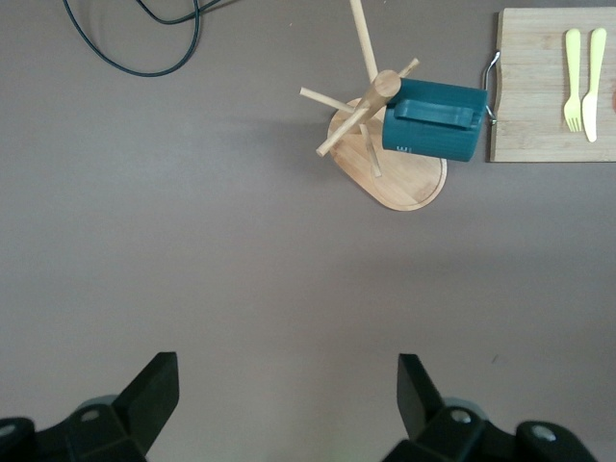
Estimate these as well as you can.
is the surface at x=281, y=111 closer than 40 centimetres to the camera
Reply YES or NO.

NO

